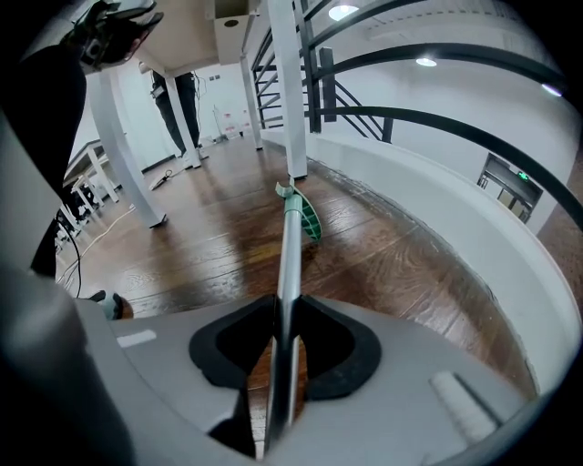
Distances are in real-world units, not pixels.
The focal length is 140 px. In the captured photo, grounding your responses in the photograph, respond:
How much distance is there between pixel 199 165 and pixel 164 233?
823mm

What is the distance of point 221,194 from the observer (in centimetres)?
44.7

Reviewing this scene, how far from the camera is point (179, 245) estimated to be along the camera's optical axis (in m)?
0.28

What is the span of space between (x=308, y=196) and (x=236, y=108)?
3.28 meters

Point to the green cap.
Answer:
[308, 217]

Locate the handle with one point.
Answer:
(290, 246)

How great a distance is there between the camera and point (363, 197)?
1.105 ft

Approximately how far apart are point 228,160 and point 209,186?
43.7 cm

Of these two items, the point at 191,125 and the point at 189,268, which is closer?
the point at 189,268

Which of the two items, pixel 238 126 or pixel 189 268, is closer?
pixel 189 268

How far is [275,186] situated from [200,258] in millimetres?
306

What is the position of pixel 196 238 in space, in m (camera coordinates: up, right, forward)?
(-0.026, -0.220, 0.287)

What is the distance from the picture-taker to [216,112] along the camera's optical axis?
2.15m

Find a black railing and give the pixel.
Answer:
(443, 122)

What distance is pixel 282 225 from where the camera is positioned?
0.29 meters

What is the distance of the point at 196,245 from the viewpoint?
0.27m

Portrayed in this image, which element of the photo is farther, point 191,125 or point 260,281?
point 191,125

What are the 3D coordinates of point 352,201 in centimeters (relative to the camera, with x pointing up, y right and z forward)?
(6.7, 15.7, 32.8)

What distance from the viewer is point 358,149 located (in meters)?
0.38

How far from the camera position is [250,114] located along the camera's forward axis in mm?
812
